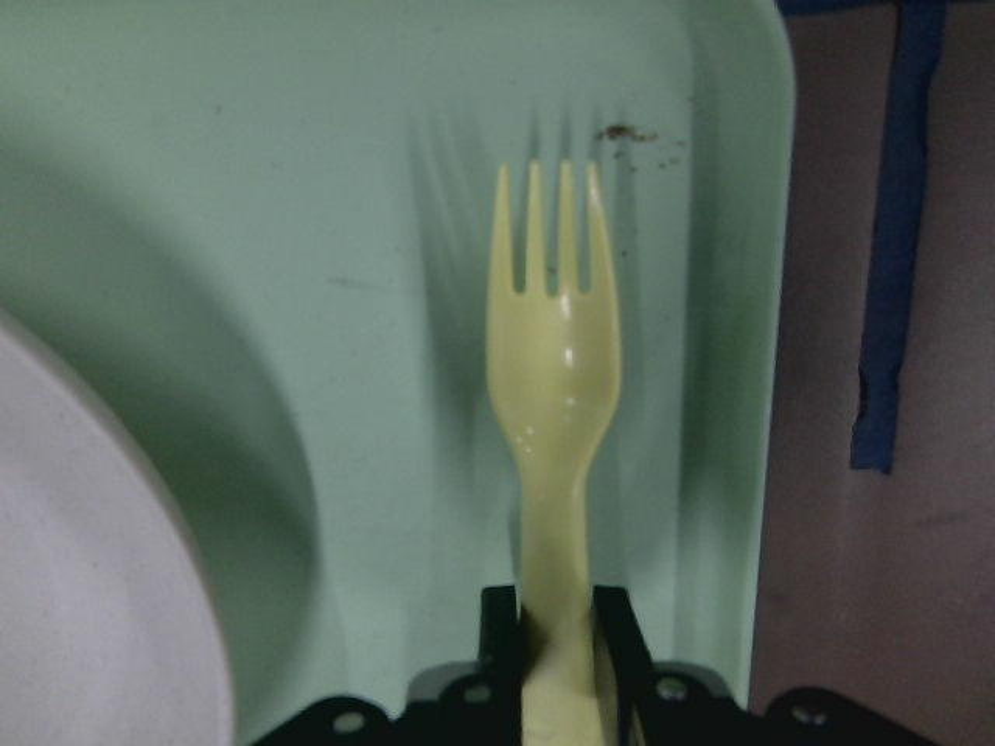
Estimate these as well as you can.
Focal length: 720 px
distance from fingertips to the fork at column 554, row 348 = 0.07 m
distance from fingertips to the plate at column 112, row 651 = 0.10 m
